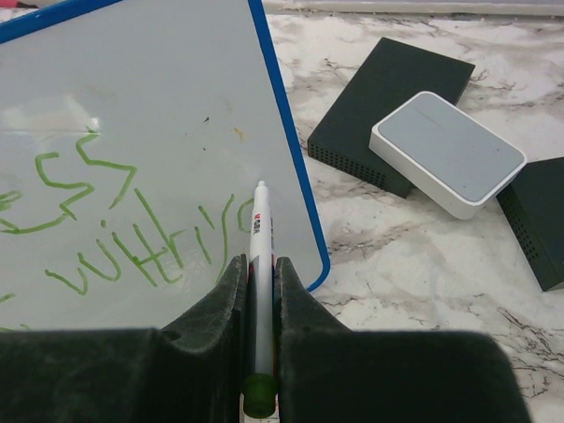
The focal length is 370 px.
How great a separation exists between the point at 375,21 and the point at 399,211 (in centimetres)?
26.3

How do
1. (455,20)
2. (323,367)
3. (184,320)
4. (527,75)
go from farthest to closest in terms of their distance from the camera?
(455,20) > (527,75) > (184,320) > (323,367)

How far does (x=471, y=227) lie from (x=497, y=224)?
21 millimetres

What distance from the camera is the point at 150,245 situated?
0.202 m

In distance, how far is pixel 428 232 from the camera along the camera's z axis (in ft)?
0.997

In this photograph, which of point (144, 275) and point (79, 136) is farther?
point (144, 275)

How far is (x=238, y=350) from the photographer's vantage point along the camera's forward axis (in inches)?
3.48

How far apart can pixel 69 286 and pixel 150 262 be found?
0.141 feet

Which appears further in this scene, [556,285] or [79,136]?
[556,285]

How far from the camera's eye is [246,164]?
7.90 inches

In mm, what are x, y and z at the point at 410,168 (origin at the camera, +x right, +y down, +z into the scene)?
(101, -34, 291)

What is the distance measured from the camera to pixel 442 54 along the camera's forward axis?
14.52 inches

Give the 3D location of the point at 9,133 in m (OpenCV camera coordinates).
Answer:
(-0.114, -0.033, 0.152)

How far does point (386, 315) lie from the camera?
27.5cm

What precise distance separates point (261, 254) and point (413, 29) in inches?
15.84

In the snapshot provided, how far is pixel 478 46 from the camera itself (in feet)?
1.334

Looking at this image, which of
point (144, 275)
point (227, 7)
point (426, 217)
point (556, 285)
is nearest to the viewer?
point (227, 7)

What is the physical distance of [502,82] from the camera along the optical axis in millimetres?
378

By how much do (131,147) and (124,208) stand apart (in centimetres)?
3.2

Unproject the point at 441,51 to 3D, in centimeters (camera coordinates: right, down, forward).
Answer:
(17.8, -17.7, 40.8)

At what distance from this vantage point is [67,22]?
0.469 ft

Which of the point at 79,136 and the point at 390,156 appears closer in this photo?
the point at 79,136

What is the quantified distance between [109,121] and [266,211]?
0.267 ft
